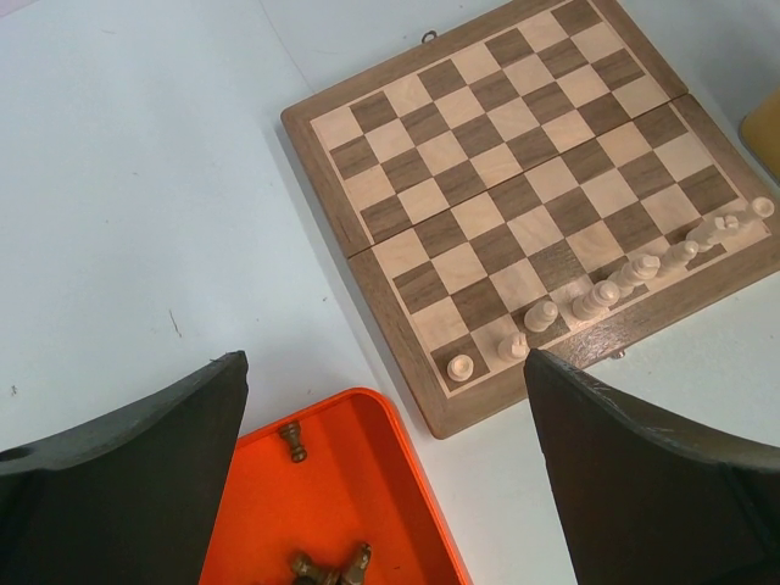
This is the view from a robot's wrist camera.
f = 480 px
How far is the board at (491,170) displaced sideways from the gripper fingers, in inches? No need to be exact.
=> right 3 in
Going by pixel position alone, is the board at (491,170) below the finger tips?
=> no
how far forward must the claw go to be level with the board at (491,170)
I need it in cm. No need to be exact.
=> 22 cm
